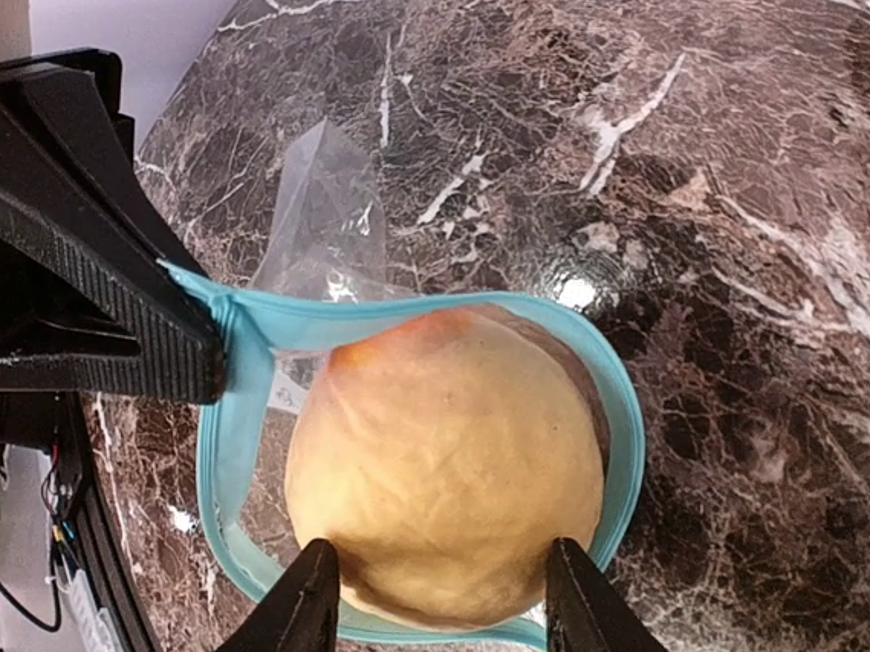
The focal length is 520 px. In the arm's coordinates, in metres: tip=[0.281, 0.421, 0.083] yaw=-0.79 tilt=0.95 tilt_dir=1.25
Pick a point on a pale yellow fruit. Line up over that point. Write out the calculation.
Pale yellow fruit: at (447, 453)
Going straight down, the gripper lands at: (443, 564)
Gap right in the picture ≈ 0.007 m
Gap up in the picture ≈ 0.021 m
Picture right, in the arm's axes = (cos(yaw), sin(yaw)) = (cos(-0.79), sin(-0.79)) = (0.704, -0.710)
Picture up, in the arm's axes = (-sin(yaw), cos(yaw)) = (0.710, 0.704)
Move = gap right * picture right + gap up * picture up = 0.007 * (0.704, -0.710) + 0.021 * (0.710, 0.704) = (0.020, 0.010) m
Target = tip + move = (0.281, 0.421) + (0.020, 0.010) = (0.301, 0.431) m
Distance to move = sqrt(0.020^2 + 0.010^2) = 0.022 m
Lined up before the move (within 0.02 m)? 0.022 >= 0.02, so no
